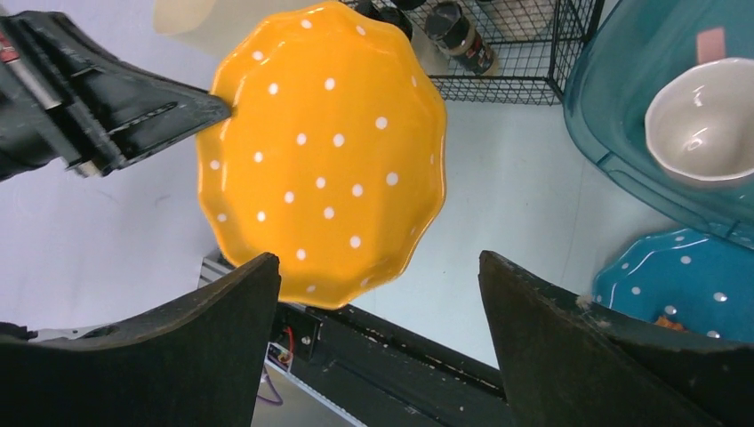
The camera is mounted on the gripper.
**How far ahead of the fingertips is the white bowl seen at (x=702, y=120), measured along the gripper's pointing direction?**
187 mm

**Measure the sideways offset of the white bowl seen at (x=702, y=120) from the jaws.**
Right by 277 mm

